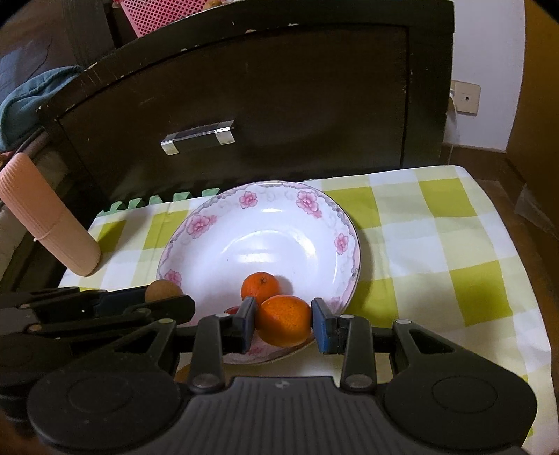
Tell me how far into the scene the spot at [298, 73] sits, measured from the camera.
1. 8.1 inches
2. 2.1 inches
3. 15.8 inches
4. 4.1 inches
1
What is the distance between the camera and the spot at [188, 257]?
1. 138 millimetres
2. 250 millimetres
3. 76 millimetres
2
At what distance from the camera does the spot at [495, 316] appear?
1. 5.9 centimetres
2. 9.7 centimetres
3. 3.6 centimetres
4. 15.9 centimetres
4
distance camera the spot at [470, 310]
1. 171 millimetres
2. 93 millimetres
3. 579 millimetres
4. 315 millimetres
1
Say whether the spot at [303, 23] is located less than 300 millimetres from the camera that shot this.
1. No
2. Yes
2
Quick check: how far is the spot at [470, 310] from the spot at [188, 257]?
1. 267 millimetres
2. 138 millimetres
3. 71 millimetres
1
